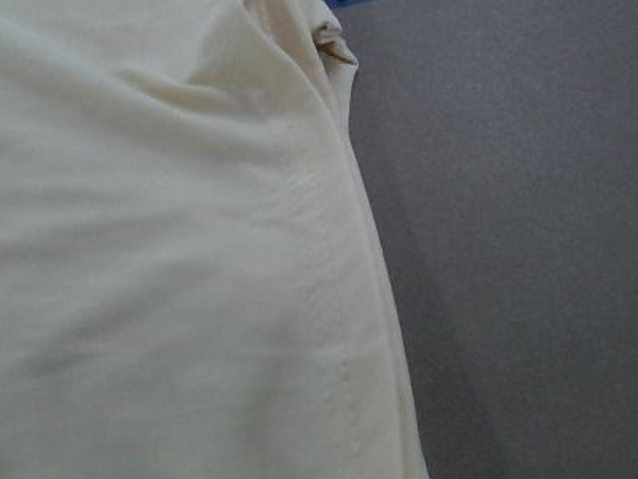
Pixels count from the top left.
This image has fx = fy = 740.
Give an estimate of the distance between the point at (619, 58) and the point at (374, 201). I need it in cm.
Approx. 8.9 cm

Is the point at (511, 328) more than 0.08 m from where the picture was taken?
Yes

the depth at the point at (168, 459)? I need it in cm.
Approx. 17.9 cm

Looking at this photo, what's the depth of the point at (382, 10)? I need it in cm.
Approx. 24.4 cm

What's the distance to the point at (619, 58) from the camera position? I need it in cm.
Approx. 22.2 cm

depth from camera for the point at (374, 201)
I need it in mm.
Approx. 210 mm

